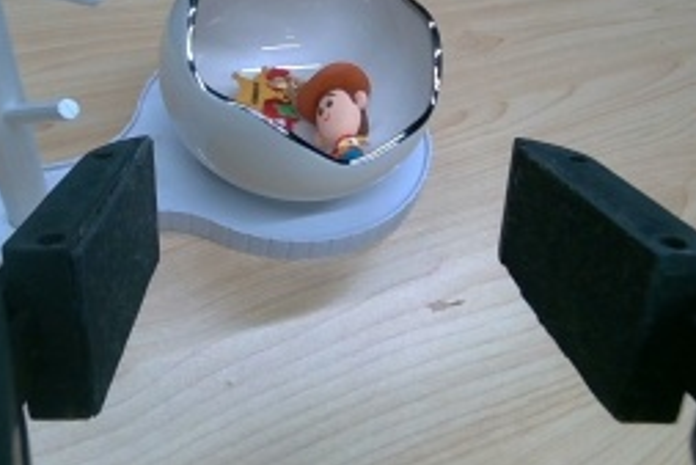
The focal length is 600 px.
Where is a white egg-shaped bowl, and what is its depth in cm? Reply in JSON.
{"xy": [292, 4], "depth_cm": 32.8}
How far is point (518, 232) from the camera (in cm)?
9.7
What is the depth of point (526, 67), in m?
0.433
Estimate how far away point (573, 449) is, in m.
0.249
